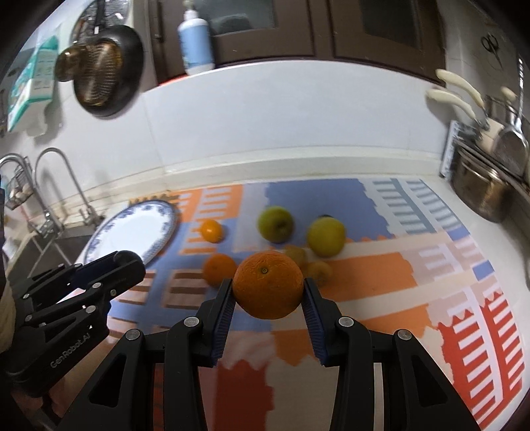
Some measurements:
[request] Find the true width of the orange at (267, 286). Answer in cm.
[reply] 3.6
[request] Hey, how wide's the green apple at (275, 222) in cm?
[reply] 4.7
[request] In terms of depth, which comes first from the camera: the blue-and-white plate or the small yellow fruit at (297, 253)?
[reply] small yellow fruit
